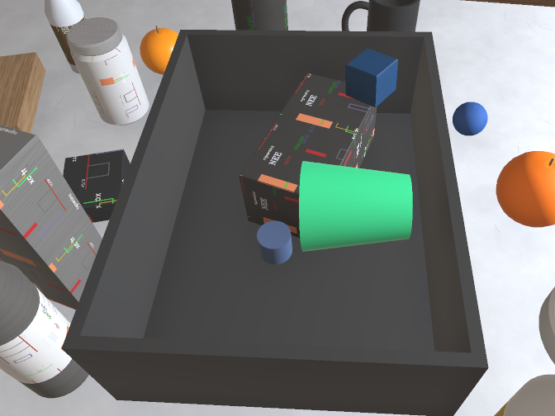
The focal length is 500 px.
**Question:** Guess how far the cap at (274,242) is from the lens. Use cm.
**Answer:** 51cm

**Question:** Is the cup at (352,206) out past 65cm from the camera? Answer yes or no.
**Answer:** No

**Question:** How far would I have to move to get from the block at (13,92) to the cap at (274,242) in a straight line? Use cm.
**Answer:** 44cm

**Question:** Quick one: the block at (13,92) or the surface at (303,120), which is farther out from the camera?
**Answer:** The block at (13,92)

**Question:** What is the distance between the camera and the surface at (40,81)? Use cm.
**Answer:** 75cm

